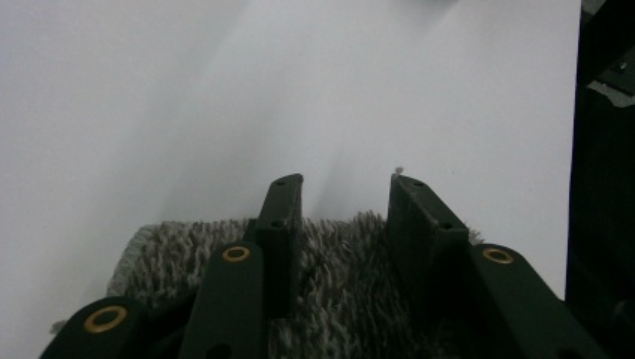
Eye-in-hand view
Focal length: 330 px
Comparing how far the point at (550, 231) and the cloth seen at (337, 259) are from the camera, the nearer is the cloth seen at (337, 259).
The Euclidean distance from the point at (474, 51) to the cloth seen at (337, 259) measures 6.4 inches.
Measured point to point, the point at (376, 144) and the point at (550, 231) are 3.9 inches apart.
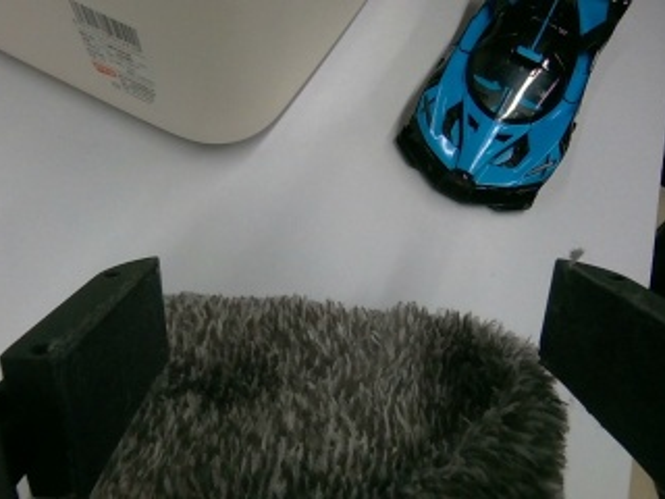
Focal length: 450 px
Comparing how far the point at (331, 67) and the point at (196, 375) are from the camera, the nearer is the point at (196, 375).
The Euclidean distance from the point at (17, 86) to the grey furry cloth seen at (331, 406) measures 8.0 inches.
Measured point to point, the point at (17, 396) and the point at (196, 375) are 2.4 inches apart.
